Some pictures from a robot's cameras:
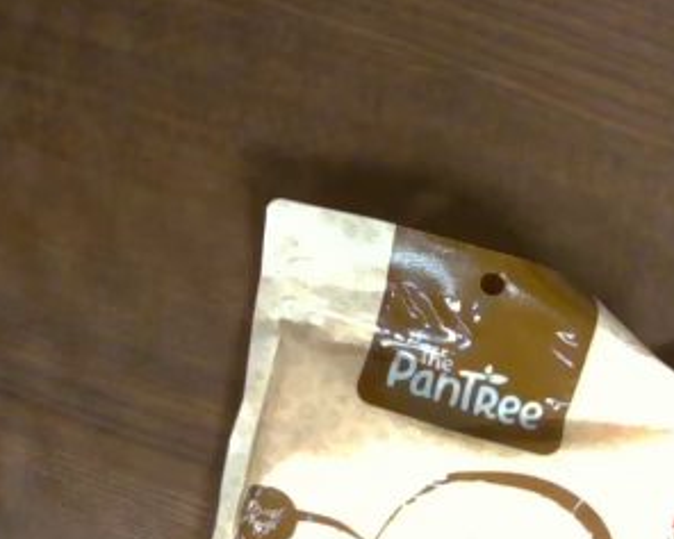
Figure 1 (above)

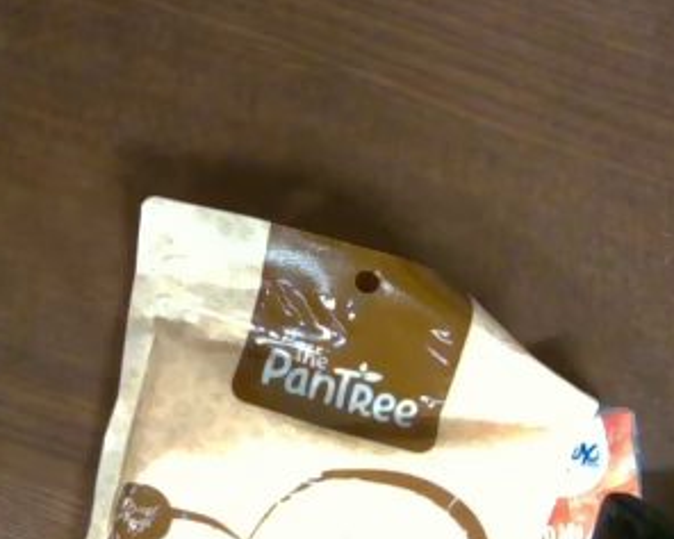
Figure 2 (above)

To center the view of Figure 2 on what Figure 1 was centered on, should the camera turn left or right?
left
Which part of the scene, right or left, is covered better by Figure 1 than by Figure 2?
left
